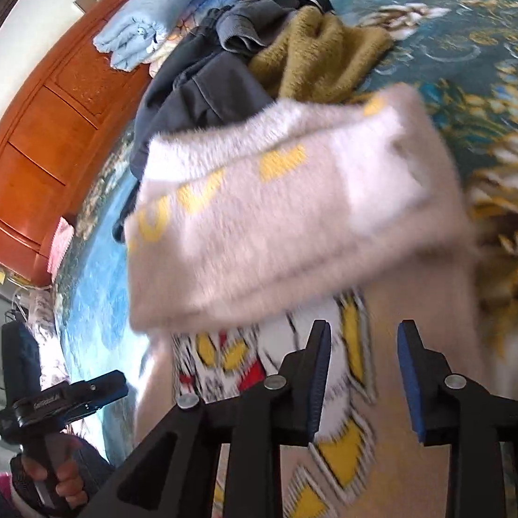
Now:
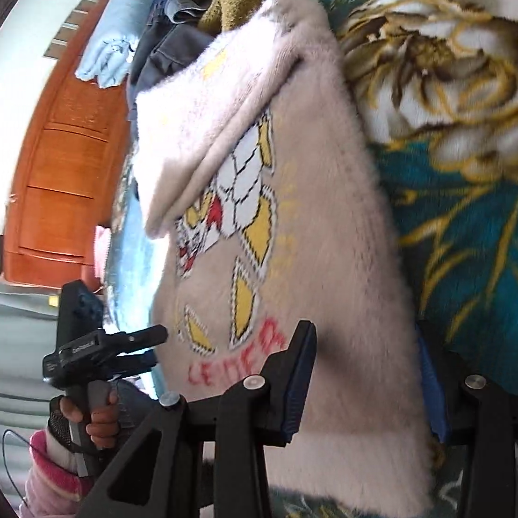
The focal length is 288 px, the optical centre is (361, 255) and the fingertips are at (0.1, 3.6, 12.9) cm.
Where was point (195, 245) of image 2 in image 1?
[213, 394]
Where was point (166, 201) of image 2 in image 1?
[170, 315]
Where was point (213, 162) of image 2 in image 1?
[257, 312]
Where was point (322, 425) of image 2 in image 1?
out of view
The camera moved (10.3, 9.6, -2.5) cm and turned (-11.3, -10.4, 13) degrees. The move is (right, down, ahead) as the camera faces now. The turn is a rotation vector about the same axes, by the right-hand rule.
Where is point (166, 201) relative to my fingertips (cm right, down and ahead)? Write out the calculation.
In image 1: (170, 315)
Lens distortion: too large to triangulate
Estimated depth ≈ 25.9 cm
Right of the camera ≈ -21.4 cm
Down from the camera ≈ -6.0 cm
From the fingertips = (right, down, depth) − fingertips = (-21.4, -6.0, 25.9) − (0.1, 3.6, 12.9) = (-21.5, -9.6, 13.0) cm
If I closed now, would that point be between the fingertips? no
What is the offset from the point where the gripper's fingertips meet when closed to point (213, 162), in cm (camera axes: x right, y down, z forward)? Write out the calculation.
In image 1: (257, 312)
Lens distortion: too large to triangulate
Estimated depth ≈ 22.2 cm
Right of the camera ≈ -13.2 cm
Down from the camera ≈ -8.3 cm
From the fingertips = (right, down, depth) − fingertips = (-13.2, -8.3, 22.2) − (0.1, 3.6, 12.9) = (-13.3, -11.9, 9.3) cm
If I closed now, would that point be between the fingertips? no
